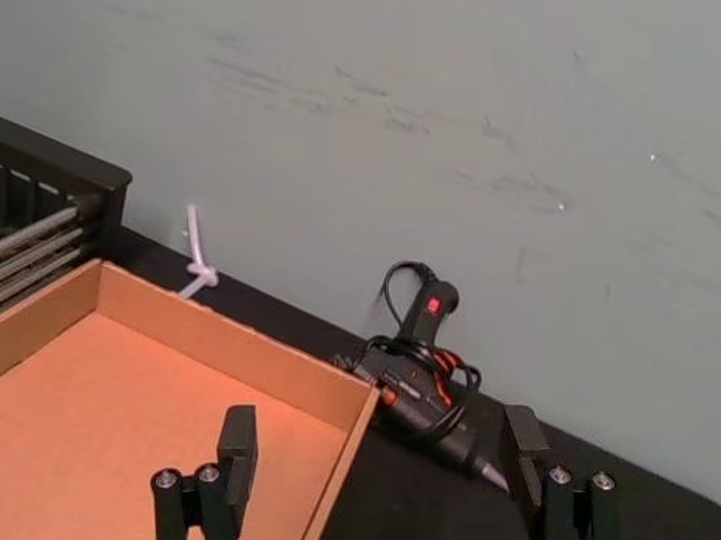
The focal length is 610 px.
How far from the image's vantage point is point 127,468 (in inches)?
12.29

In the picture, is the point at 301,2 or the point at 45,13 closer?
the point at 301,2

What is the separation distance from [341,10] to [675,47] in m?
0.205

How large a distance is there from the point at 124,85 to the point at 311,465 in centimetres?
32.0

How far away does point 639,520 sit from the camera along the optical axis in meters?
0.396

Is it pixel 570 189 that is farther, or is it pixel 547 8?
pixel 570 189

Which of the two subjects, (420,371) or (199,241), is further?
(199,241)

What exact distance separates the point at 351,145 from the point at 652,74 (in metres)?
0.195

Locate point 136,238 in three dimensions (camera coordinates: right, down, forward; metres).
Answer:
(-0.185, -0.027, 0.501)

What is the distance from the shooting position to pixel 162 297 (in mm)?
384

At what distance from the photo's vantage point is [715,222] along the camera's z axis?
376 mm

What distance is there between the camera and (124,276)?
387 mm

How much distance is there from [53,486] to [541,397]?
12.83 inches

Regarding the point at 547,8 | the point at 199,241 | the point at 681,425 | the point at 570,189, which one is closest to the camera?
the point at 547,8

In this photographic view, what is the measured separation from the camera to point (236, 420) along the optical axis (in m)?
0.172

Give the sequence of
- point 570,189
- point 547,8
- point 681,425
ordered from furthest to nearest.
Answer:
point 681,425 → point 570,189 → point 547,8

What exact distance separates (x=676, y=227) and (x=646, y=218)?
0.064 ft

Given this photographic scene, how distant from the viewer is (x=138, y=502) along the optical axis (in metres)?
0.298

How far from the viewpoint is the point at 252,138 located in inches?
17.56

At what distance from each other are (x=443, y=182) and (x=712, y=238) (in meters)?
0.173

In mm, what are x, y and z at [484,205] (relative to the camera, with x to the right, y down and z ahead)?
(84, -44, 414)

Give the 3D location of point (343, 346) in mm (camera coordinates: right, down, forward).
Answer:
(-13, 57, 458)

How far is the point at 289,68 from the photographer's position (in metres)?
0.417
